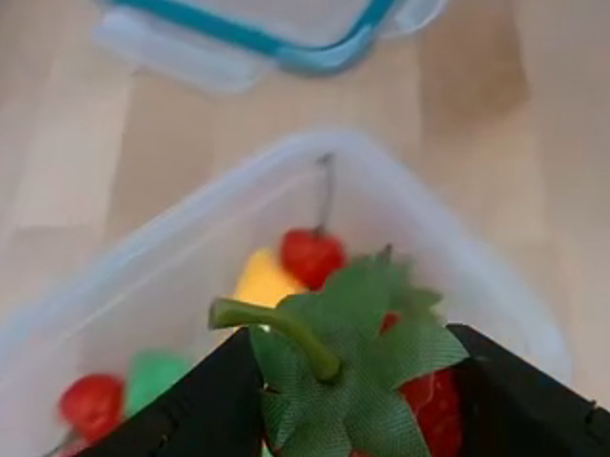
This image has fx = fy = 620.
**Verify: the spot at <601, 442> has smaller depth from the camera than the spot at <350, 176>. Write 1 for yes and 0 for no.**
1

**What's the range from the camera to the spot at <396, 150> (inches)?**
10.7 inches.

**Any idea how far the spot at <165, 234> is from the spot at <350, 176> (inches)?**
2.6 inches.

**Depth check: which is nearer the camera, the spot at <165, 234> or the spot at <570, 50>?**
The spot at <165, 234>.

